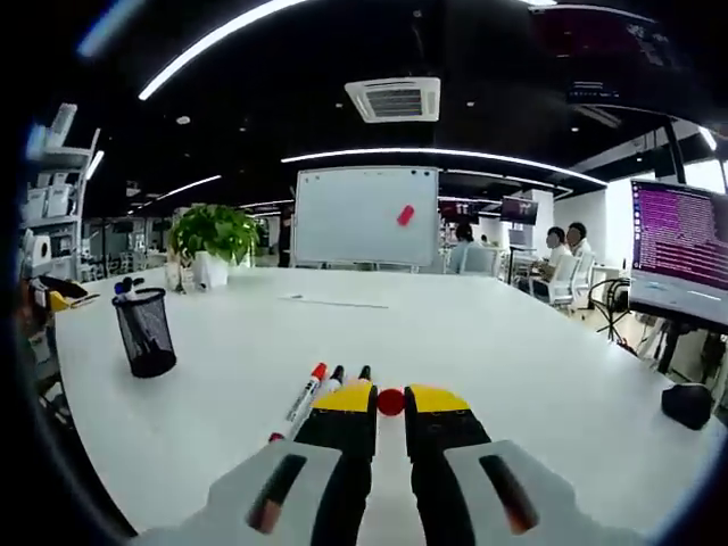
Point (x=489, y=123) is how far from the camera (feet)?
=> I'd say 8.8 feet.
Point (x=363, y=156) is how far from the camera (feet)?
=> I'd say 13.9 feet.
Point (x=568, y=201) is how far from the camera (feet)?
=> I'd say 15.0 feet.
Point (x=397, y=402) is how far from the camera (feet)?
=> I'd say 0.3 feet.
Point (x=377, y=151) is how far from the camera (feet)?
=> I'd say 12.8 feet.
